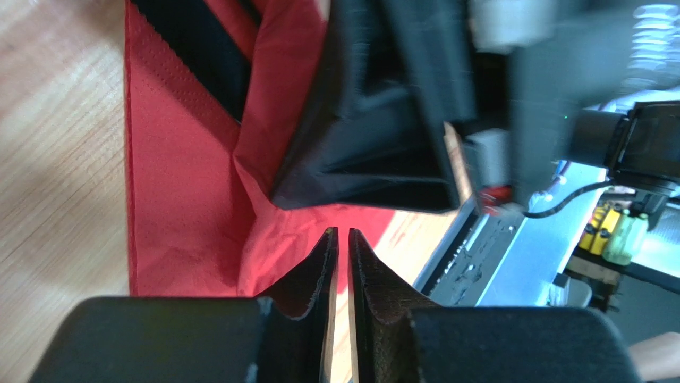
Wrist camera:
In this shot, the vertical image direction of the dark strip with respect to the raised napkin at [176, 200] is up.
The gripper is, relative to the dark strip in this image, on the right.
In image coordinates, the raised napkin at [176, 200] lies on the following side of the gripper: left.
